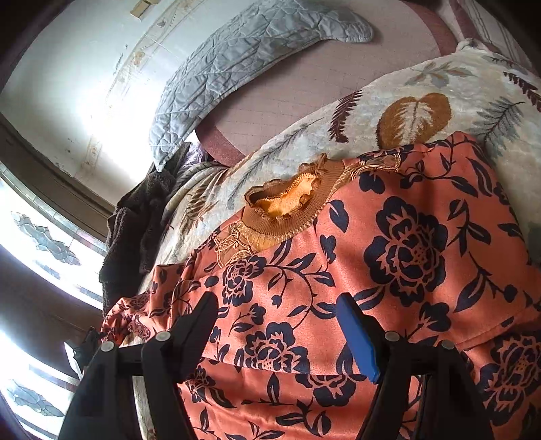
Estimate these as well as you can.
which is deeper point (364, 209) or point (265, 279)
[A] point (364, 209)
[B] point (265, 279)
B
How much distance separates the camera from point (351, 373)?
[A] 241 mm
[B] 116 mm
B
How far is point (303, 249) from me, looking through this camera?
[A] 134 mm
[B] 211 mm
B
